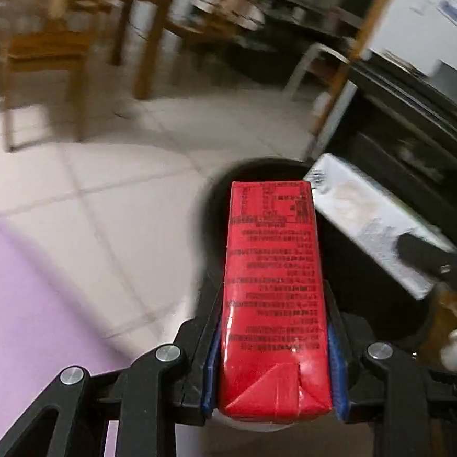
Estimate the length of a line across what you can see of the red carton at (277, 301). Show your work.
Real size ≈ 2.8 cm
Opposite edges: (222, 304), (324, 299)
Size in the image = √((324 − 222)² + (304 − 299)²) = 102 px
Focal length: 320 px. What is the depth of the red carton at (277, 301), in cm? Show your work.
Depth = focal length × real size / size in the image = 320 × 2.8 / 102 = 8.8 cm
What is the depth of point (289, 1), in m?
3.428
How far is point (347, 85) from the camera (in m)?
1.968
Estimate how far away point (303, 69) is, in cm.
296.8
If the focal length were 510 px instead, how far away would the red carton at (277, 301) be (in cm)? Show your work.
Depth = focal length × real size / size in the image = 510 × 2.8 / 102 = 14.0 cm
